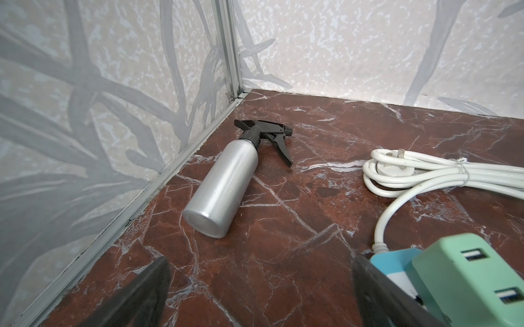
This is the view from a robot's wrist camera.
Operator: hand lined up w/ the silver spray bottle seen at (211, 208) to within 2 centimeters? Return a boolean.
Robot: false
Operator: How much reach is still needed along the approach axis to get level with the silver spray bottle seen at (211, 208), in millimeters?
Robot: 77 millimeters
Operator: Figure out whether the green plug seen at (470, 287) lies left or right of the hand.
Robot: right
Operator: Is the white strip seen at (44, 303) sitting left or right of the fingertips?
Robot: left
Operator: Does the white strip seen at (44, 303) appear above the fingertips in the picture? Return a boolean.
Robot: false
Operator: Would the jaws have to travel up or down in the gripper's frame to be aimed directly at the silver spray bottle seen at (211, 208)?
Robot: down
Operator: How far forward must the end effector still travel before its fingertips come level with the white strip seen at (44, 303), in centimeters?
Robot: 5.5 centimeters
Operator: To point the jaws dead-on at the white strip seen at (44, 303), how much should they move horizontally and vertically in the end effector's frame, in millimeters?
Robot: left: 233 millimeters, then down: 129 millimeters
